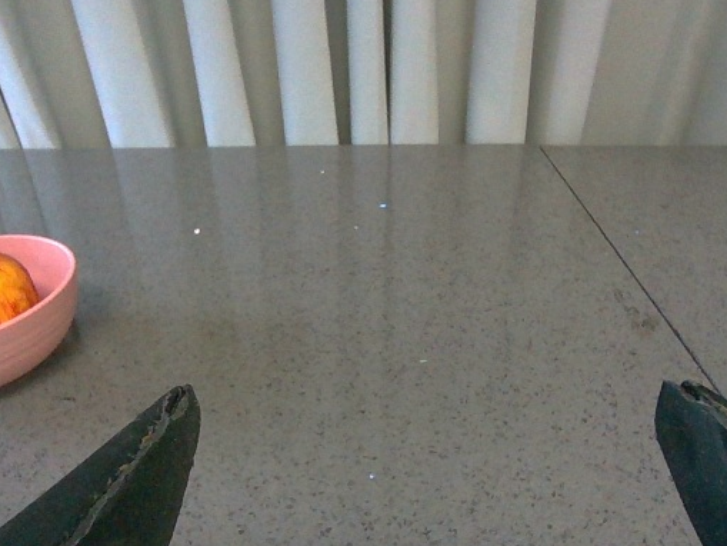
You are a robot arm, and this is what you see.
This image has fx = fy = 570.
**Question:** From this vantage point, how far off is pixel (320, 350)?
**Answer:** 360 millimeters.

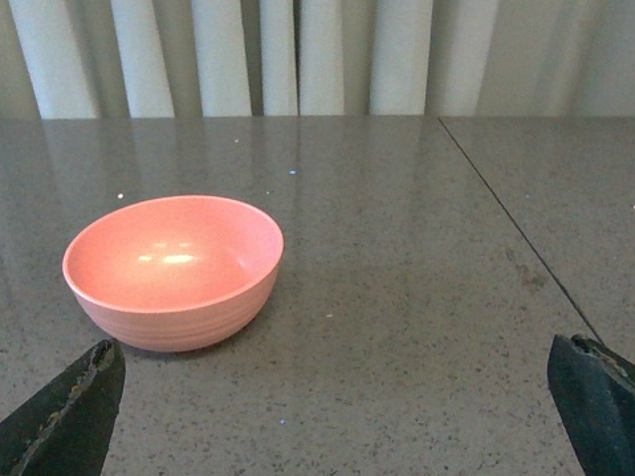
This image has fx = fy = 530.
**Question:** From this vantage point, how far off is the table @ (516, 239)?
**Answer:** 447 millimeters.

